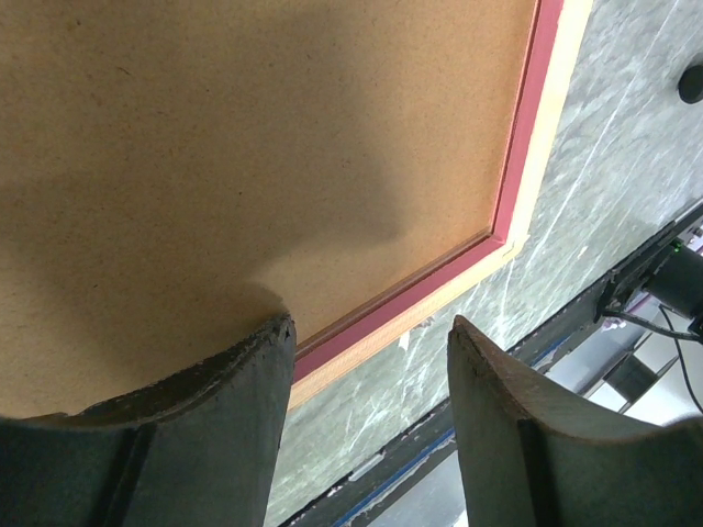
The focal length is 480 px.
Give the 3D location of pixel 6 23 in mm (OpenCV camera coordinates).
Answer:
(-50, -35, 72)

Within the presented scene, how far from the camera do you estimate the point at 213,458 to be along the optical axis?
82 millimetres

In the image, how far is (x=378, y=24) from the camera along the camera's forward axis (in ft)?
0.35

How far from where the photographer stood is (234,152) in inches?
4.11

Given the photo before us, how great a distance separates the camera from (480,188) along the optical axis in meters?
0.17

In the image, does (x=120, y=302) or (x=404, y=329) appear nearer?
(x=120, y=302)

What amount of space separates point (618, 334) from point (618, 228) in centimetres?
39.1

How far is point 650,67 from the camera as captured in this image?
0.23 metres

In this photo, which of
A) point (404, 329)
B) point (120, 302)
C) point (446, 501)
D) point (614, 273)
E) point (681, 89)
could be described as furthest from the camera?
point (446, 501)

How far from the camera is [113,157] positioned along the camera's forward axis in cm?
9.0

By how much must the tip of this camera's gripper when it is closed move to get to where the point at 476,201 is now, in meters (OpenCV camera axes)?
(0.042, -0.042, 0.030)

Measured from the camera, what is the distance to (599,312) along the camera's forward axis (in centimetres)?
47.1

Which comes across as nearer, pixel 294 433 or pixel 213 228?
pixel 213 228

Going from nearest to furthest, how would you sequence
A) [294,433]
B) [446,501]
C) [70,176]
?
[70,176], [294,433], [446,501]

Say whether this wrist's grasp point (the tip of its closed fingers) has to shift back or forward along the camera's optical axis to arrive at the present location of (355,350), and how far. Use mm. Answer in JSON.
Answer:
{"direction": "forward", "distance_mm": 21}

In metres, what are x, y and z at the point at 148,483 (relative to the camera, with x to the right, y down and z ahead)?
(-0.025, 0.028, 0.061)

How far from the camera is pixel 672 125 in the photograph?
0.30 m

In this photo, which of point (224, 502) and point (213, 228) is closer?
point (224, 502)

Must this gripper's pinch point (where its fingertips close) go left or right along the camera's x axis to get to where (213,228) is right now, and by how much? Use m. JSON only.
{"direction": "left", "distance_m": 0.038}

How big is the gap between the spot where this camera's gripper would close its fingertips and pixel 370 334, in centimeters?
2.2

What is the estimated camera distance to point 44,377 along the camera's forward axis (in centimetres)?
11.1

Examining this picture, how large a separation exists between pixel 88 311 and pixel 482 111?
0.12 meters

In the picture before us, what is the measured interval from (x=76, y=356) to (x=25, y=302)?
2.0 cm

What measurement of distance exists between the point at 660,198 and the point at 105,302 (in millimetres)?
430

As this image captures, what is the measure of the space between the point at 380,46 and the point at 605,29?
12.9 centimetres

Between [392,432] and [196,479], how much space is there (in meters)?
0.26

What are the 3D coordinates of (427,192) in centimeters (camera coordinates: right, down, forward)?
(2.6, -2.4, 15.6)
